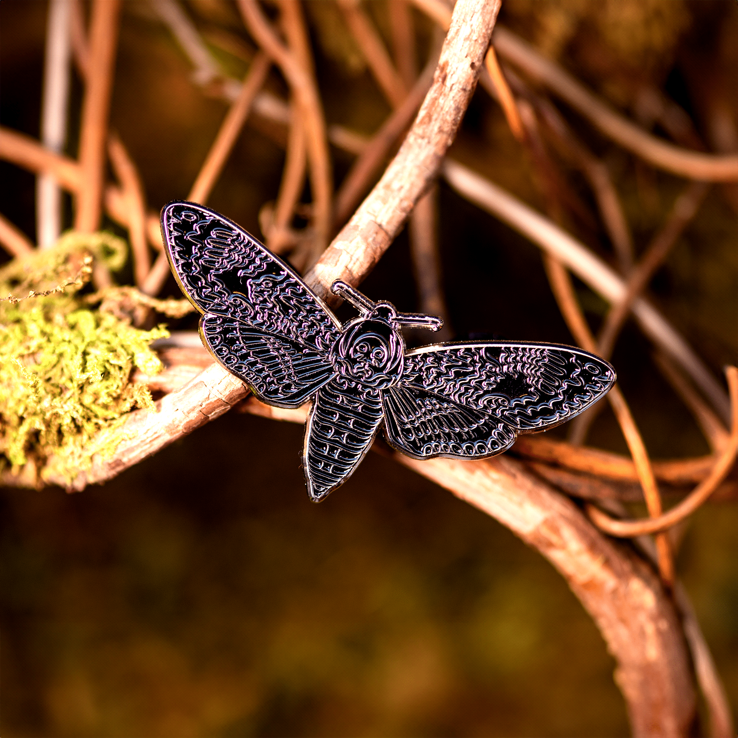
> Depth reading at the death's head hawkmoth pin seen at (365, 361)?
64 millimeters
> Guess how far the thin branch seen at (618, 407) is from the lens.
74 millimeters
